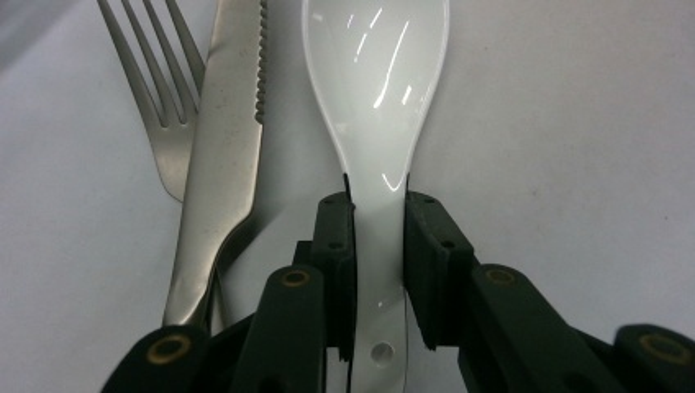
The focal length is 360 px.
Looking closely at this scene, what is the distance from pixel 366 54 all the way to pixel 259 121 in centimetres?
3.5

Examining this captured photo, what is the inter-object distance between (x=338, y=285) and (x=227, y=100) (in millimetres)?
65

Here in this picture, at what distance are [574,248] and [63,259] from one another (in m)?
0.159

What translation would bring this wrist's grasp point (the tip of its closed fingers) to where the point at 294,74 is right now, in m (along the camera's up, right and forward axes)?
(0.047, -0.027, 0.001)

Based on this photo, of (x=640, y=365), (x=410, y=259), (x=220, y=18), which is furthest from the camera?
(x=220, y=18)

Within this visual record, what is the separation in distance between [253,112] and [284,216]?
0.033 metres

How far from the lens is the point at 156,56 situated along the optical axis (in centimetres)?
11.3

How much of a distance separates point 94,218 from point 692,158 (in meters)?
0.192

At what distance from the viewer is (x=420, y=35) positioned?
0.308ft

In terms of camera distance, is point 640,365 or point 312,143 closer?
point 640,365

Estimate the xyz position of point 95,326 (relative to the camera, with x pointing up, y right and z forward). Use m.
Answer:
(-0.039, -0.075, 0.105)

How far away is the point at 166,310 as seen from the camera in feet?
0.319

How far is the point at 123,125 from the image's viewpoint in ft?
0.363

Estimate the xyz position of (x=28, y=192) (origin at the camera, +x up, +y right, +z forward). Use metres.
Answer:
(0.001, -0.097, 0.108)

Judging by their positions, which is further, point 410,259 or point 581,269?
point 581,269

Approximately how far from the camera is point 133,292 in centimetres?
10.6

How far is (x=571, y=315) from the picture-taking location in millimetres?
112

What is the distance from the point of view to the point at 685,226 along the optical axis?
11.5 centimetres

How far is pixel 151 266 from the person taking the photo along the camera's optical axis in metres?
0.107

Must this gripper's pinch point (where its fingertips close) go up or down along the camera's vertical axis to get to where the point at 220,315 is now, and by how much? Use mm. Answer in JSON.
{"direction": "down", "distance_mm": 27}

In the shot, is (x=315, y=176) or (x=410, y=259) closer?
(x=410, y=259)

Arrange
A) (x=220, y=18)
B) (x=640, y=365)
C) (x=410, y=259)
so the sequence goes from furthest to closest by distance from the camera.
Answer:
(x=220, y=18) → (x=410, y=259) → (x=640, y=365)

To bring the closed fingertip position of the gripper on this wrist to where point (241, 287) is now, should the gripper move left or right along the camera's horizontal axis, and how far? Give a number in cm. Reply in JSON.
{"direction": "left", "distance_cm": 4.2}

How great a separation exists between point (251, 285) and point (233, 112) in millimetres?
52

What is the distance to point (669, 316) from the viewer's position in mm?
113

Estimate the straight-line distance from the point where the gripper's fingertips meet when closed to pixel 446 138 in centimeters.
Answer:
3.5

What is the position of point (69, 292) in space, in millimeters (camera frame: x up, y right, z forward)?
(-29, -83, 106)
